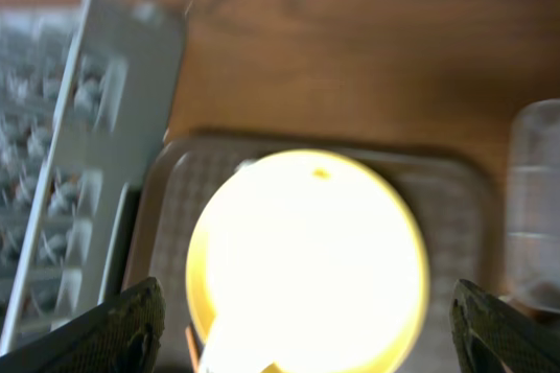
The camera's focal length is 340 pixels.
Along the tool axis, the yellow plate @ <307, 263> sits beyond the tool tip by 146 millimetres.
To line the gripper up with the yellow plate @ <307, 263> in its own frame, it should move 3 millimetres to the right and 97 millimetres down.
